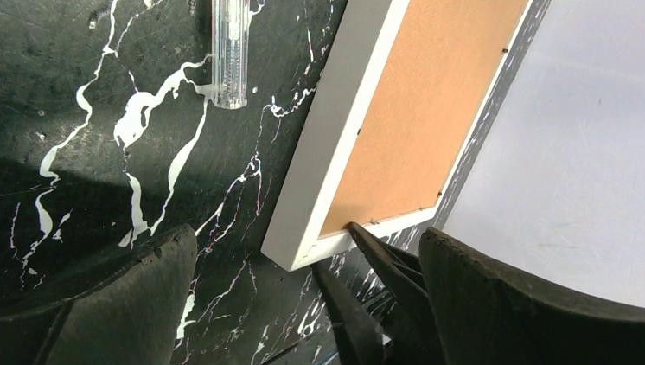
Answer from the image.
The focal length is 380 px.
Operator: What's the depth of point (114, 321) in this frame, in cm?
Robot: It's 8.5 cm away.
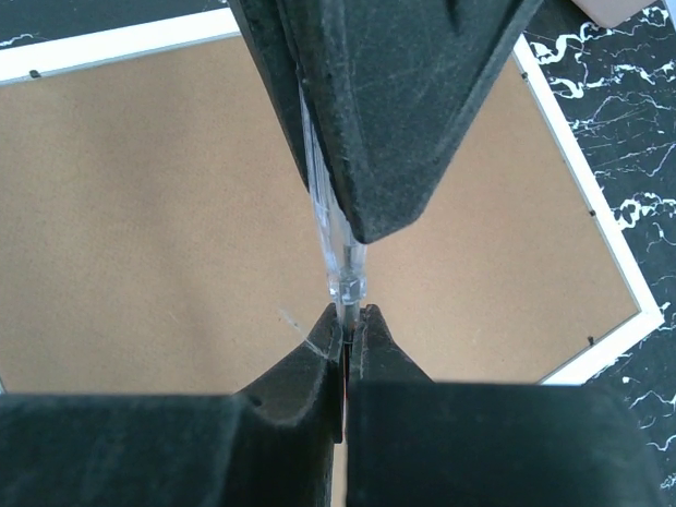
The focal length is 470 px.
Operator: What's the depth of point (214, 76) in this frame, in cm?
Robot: It's 31.5 cm away.
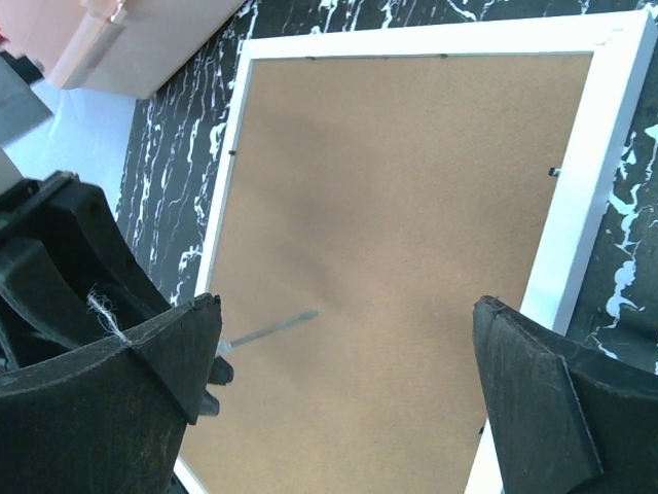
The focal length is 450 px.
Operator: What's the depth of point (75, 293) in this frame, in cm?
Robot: It's 20.7 cm away.
